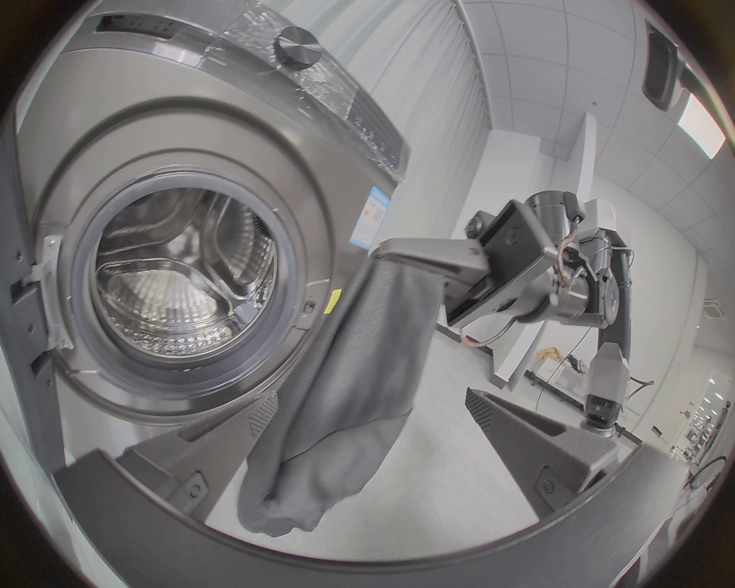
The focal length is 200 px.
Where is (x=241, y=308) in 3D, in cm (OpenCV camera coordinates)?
(-36.7, 4.4, 52.2)

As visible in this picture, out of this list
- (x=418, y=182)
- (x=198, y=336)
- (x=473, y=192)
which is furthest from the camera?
(x=473, y=192)

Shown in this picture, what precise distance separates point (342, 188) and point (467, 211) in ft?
8.09

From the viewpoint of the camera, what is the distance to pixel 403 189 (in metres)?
1.23

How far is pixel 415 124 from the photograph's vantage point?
1.02m

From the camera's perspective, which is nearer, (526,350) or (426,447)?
(426,447)

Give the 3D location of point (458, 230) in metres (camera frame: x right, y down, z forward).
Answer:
(1.131, -0.780, 2.275)

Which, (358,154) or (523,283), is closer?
(523,283)

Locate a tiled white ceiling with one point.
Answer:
(582, 55)

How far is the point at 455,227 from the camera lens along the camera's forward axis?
2.29m

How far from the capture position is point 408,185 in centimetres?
124.0

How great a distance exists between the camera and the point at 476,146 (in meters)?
1.84

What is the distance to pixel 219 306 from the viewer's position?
19.56 inches

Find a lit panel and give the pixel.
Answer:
(701, 126)

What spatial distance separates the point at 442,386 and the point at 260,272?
4.134 feet

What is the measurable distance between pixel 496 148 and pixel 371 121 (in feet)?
9.70

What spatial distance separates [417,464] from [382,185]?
0.89m

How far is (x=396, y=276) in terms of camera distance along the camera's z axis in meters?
0.13

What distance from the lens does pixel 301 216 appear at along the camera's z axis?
27.6 cm
